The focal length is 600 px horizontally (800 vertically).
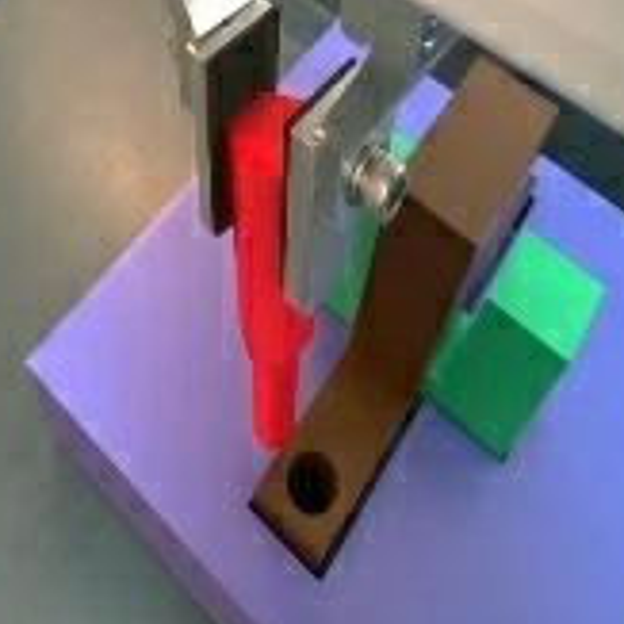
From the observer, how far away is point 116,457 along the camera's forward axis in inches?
8.57

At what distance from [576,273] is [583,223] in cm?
9.9

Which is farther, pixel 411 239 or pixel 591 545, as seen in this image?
pixel 591 545

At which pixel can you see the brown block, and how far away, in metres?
[423, 269], 0.197 metres

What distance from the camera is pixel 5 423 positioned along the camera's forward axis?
0.889 feet

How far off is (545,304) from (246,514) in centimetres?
11.6

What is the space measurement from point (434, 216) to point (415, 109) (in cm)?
15.0

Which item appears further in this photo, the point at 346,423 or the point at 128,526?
the point at 128,526

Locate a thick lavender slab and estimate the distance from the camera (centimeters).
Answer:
(162, 407), 22.9 centimeters

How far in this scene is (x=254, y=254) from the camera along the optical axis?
0.152 metres

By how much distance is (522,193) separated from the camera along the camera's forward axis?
0.223 m

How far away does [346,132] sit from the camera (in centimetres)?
11.5

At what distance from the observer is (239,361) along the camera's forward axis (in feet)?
0.799

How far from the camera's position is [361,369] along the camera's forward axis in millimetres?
238

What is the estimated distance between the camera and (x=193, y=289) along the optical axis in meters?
0.256

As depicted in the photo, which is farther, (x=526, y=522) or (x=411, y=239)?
(x=526, y=522)

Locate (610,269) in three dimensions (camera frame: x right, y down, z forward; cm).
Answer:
(13.7, -1.4, 29.3)

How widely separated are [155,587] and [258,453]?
7.2cm

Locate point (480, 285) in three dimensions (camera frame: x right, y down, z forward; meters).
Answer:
(0.066, -0.008, 0.248)
